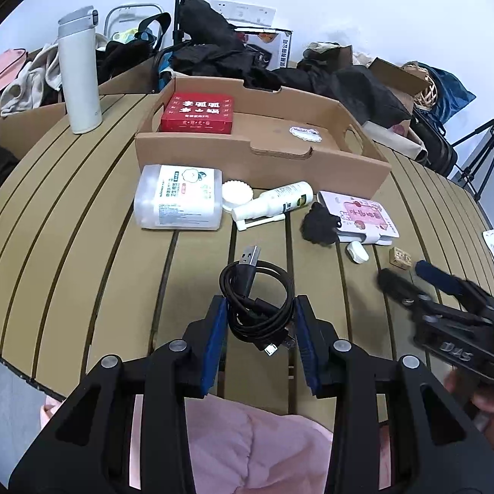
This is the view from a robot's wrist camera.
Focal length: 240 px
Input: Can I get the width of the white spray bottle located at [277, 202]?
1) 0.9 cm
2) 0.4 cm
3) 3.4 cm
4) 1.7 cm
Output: 3
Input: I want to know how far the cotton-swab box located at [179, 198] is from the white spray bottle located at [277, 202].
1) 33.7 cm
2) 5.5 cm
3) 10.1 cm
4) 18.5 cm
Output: 3
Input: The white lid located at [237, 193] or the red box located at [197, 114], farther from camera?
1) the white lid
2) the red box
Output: 2
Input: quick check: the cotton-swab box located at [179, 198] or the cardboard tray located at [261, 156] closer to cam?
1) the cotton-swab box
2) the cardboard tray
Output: 1
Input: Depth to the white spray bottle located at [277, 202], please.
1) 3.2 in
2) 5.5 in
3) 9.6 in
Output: 3
